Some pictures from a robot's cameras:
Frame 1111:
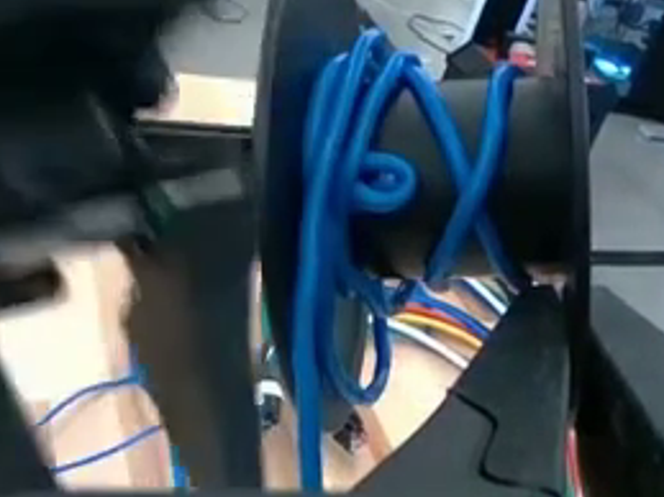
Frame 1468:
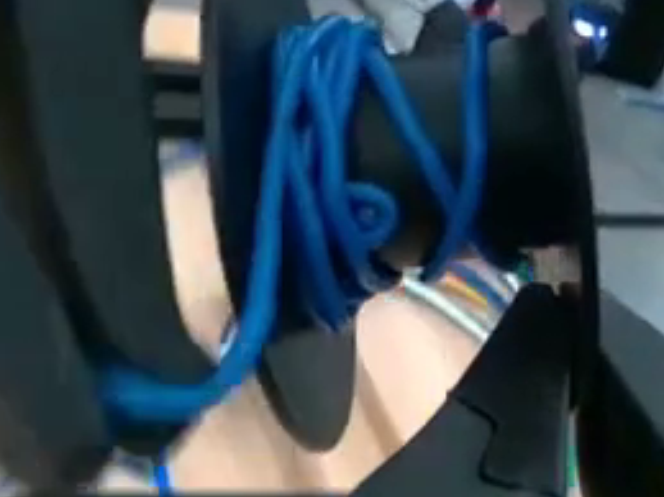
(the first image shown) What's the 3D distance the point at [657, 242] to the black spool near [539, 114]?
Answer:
96.4 in
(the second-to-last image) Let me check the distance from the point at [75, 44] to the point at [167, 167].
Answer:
1.8 in
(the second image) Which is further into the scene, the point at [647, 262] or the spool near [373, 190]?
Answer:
the point at [647, 262]
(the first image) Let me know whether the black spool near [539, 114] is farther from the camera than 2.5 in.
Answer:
yep
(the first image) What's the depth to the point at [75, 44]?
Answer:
6.3 in
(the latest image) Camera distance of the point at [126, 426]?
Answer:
3.2 in
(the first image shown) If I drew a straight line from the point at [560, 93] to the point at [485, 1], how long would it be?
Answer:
93.3 in
